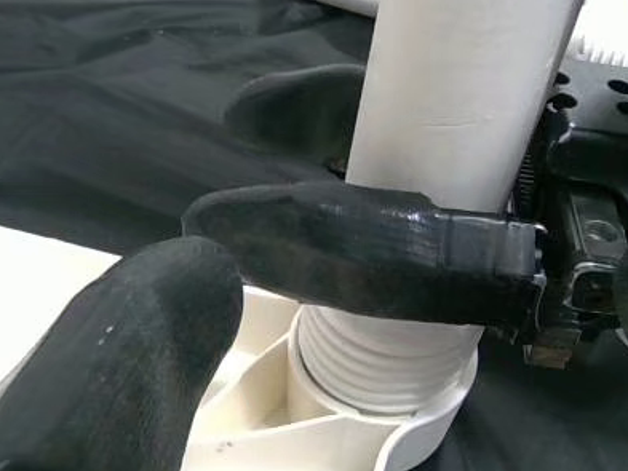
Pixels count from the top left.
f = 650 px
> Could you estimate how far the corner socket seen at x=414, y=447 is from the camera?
approx. 17.7 cm
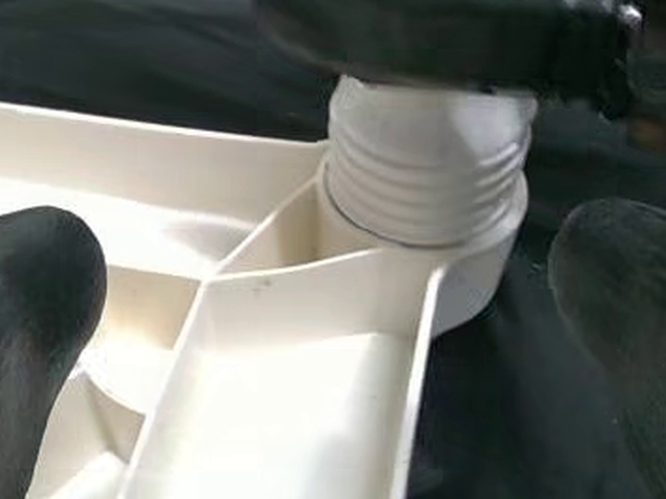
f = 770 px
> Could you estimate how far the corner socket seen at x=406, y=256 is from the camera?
approx. 19.1 cm
